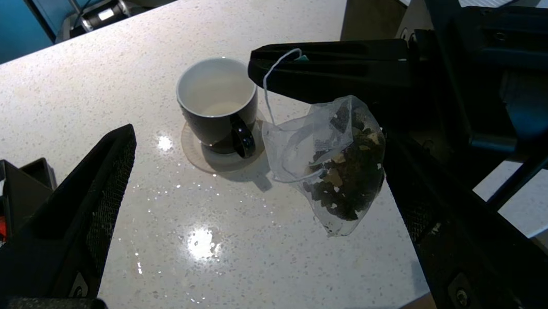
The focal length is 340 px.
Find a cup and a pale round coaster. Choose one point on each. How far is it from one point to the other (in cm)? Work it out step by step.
Cup: at (216, 89), depth: about 40.4 cm
Pale round coaster: at (211, 162), depth: about 43.3 cm
Difference across the image: about 8.8 cm
Depth difference = 43.3 - 40.4 = 2.9 cm
Distance = sqrt(difference across the image^2 + depth difference^2) = sqrt(8.8^2 + 2.9^2) = 9.3 cm
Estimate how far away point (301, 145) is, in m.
0.13
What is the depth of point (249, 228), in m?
0.38
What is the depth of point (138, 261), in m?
0.38
